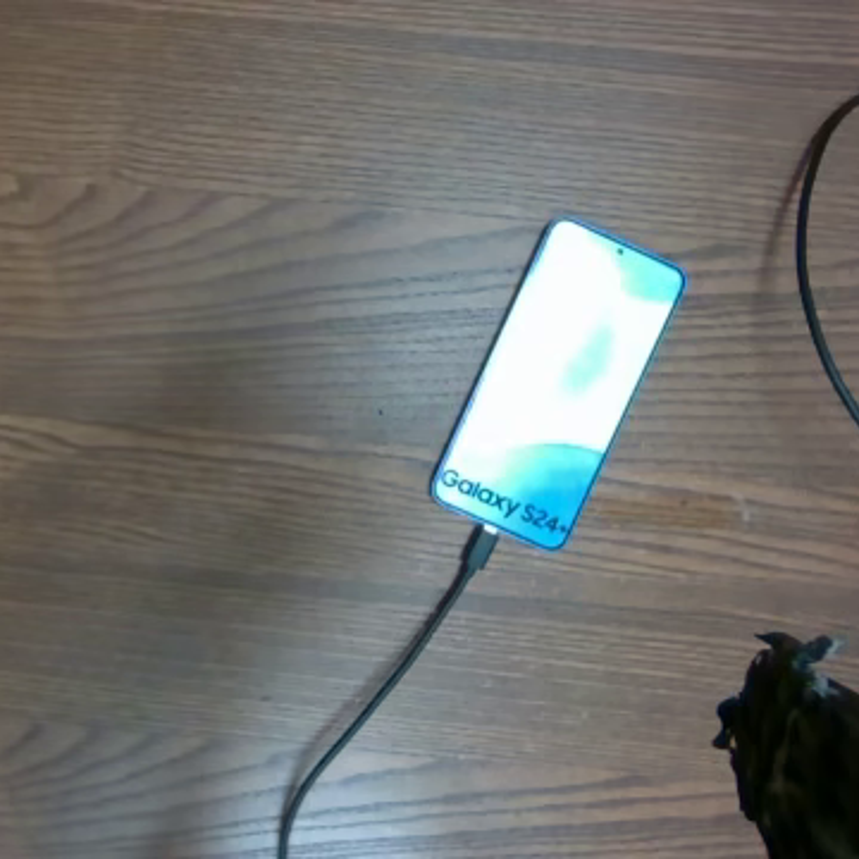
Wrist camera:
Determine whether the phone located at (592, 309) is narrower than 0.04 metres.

No.

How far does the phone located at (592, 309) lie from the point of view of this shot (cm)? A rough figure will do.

Approximately 39 centimetres.

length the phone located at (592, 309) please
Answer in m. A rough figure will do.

Approximately 0.16 metres.

